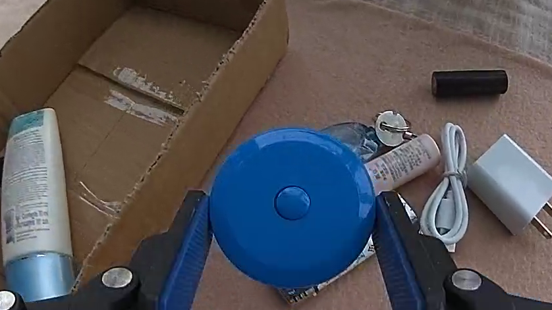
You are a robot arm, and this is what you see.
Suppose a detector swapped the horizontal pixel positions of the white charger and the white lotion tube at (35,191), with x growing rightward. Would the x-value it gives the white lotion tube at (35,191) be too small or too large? too large
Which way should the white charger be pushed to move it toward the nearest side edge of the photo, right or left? right
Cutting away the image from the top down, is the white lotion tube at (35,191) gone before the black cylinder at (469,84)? no
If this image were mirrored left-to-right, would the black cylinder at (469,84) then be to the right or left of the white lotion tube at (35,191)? left
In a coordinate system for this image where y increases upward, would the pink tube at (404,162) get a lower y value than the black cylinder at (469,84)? yes
